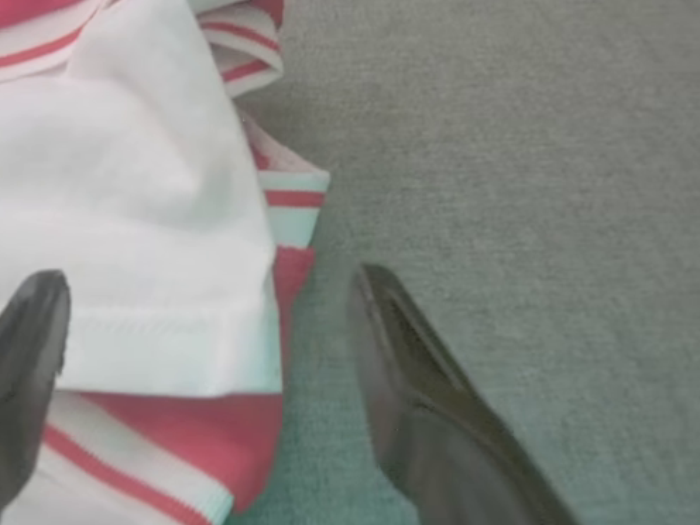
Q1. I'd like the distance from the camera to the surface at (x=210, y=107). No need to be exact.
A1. 13 centimeters

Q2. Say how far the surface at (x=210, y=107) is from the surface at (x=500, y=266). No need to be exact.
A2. 8 centimeters

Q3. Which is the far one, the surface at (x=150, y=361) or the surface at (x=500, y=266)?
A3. the surface at (x=500, y=266)

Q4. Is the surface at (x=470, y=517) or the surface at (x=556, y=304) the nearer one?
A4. the surface at (x=470, y=517)

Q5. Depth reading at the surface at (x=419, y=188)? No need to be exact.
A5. 19 centimeters

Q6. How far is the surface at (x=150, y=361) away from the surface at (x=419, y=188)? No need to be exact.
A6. 9 centimeters

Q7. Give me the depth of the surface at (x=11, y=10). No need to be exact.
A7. 17 centimeters

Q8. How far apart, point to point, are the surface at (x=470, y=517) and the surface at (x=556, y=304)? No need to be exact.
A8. 10 centimeters

